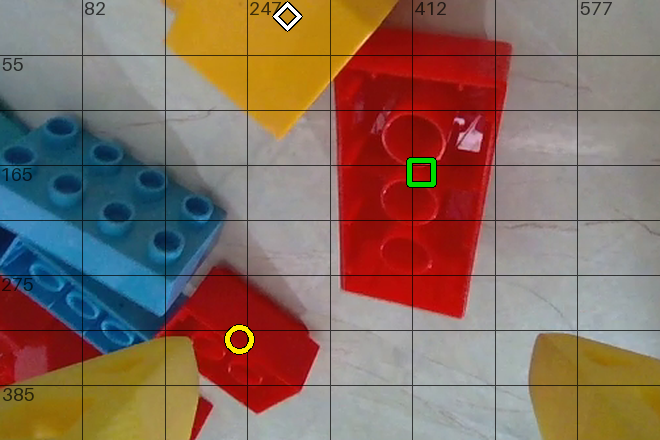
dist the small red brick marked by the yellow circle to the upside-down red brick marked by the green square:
4 inches.
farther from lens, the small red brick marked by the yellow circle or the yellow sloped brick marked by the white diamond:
The small red brick.
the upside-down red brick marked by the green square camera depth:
4 inches.
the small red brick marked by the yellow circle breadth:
2 inches.
